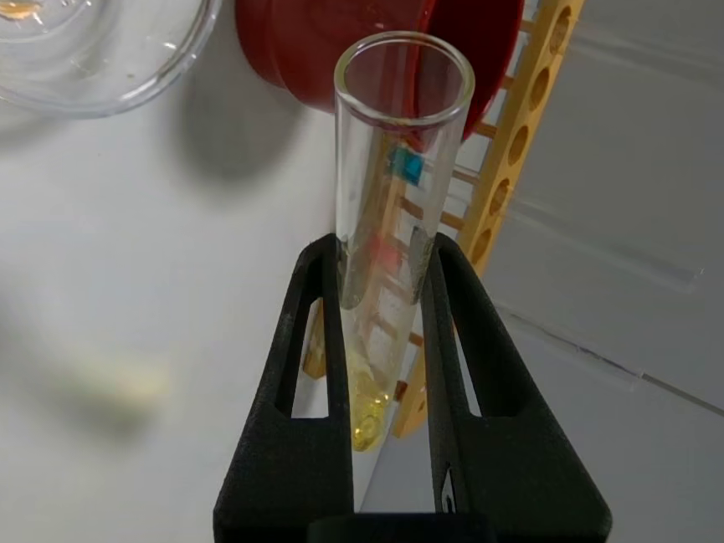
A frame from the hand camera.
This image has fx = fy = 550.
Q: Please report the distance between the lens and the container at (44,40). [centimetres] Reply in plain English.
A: In this image, the depth of the container at (44,40) is roughly 16.0 cm.
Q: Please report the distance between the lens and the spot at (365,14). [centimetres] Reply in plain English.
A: In this image, the depth of the spot at (365,14) is roughly 17.5 cm.
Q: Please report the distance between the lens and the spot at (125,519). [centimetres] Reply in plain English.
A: In this image, the depth of the spot at (125,519) is roughly 29.1 cm.
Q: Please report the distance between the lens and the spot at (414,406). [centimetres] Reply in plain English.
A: In this image, the depth of the spot at (414,406) is roughly 34.7 cm.
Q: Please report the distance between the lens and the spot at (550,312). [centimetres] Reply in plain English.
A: In this image, the depth of the spot at (550,312) is roughly 50.8 cm.
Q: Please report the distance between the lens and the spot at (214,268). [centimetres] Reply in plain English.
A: In this image, the depth of the spot at (214,268) is roughly 26.8 cm.
